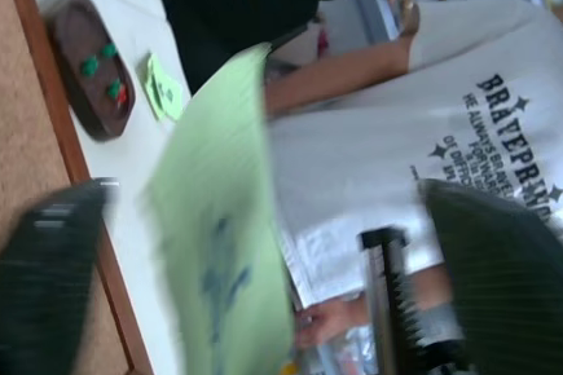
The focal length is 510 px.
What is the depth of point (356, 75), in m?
0.896
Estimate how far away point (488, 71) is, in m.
0.828
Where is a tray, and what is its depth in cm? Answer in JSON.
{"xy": [70, 26], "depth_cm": 31.9}
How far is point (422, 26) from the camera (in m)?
0.879
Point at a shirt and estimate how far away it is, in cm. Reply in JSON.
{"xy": [504, 144], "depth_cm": 81.1}
